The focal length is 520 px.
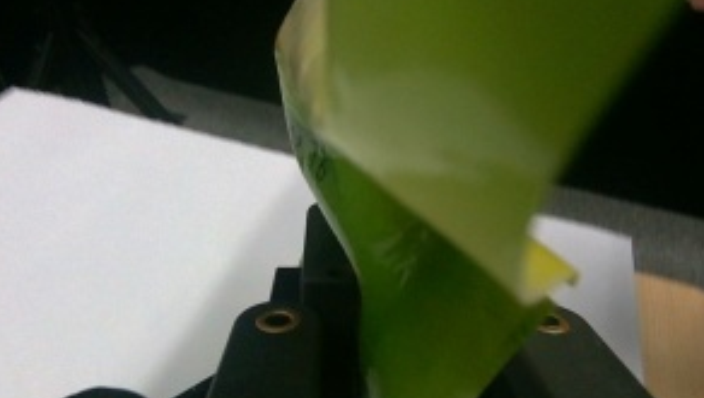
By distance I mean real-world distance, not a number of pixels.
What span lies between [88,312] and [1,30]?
48.00 inches

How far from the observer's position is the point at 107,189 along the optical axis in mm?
363

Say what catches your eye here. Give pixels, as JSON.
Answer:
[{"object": "green bag", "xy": [461, 114]}]

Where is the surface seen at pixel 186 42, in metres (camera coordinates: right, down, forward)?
(-0.391, -0.370, 1.232)

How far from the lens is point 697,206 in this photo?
119.4cm

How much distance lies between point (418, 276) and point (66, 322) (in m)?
0.269

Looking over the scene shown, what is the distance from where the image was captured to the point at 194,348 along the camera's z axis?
0.271 metres

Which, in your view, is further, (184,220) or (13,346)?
(184,220)

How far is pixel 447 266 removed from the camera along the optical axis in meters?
0.069

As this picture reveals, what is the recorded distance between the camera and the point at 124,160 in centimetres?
38.8

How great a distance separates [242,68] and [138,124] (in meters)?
0.848

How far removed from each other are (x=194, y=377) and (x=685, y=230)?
1.396 m

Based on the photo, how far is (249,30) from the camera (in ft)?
3.772

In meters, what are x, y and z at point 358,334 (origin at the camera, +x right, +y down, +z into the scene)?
(0.001, 0.022, 0.085)

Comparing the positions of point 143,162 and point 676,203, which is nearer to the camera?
point 143,162

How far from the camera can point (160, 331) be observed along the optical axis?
0.278 m

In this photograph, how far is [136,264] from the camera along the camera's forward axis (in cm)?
31.3

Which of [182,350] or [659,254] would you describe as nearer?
[182,350]
